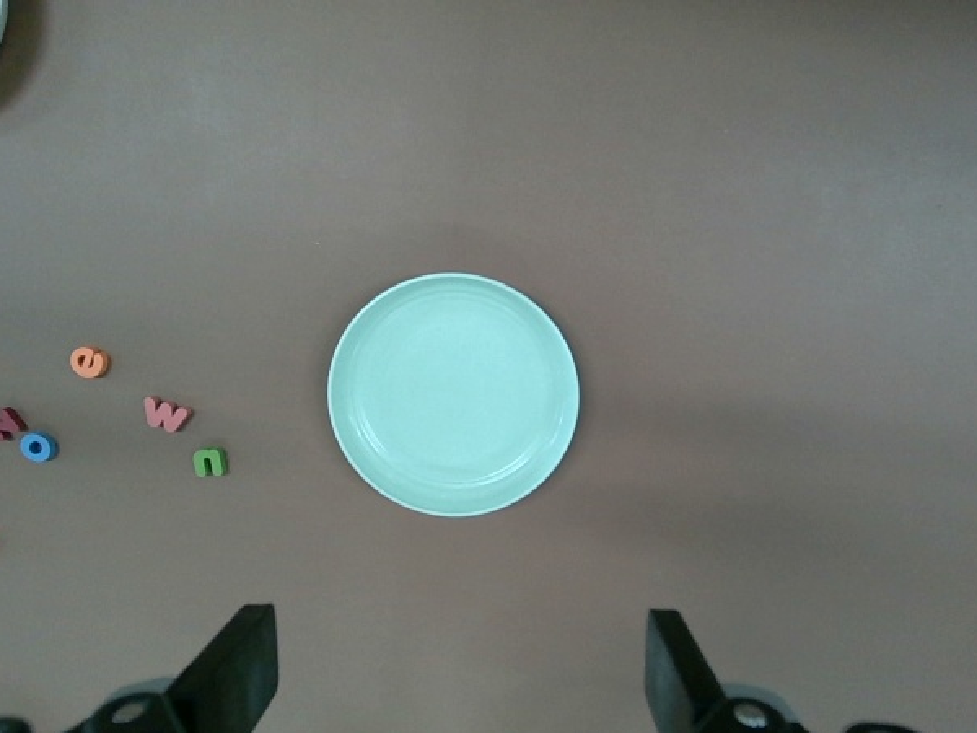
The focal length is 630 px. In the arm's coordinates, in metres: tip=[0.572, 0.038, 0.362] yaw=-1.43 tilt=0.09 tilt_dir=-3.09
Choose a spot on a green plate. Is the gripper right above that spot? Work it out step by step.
Green plate: pixel (456, 398)
Spot straight below the gripper: (494, 378)
Gap right in the image ≈ -0.032 m
Gap up in the image ≈ -0.017 m
Image right, in the arm's axes = (cos(yaw), sin(yaw)) = (cos(-1.43), sin(-1.43)) = (0.140, -0.990)
Image up, in the arm's axes = (-sin(yaw), cos(yaw)) = (0.990, 0.140)
Move = gap right * image right + gap up * image up = -0.032 * (0.140, -0.990) + (-0.017) * (0.990, 0.140) = (-0.021, 0.029) m
Target = tip + move = (0.572, 0.038) + (-0.021, 0.029) = (0.551, 0.067) m
Distance to move = sqrt((-0.021)^2 + 0.029^2) = 0.036 m
Lined up (within 0.02 m)? 0.036 >= 0.02, so no
